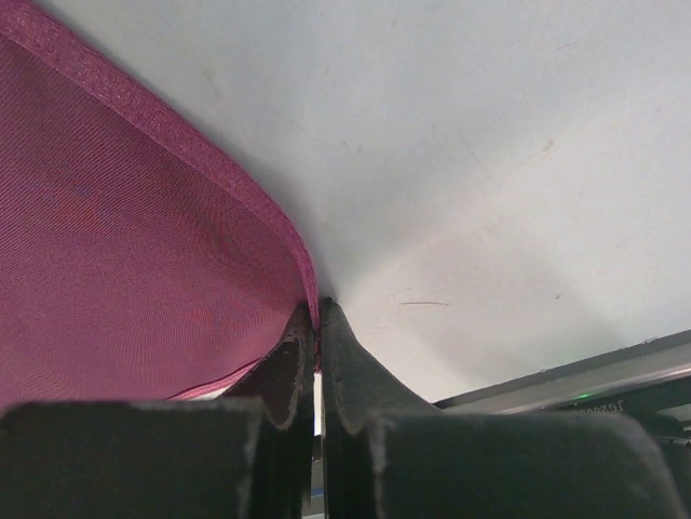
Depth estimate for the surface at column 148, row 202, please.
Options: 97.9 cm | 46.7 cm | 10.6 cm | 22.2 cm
10.6 cm
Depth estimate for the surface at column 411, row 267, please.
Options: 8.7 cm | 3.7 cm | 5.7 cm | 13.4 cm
13.4 cm
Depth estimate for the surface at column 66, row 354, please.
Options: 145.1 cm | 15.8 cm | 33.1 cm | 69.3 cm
15.8 cm
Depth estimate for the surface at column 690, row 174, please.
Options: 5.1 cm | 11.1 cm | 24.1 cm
11.1 cm
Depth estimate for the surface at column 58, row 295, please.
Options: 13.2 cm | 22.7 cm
13.2 cm
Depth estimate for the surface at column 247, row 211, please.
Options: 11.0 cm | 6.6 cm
11.0 cm
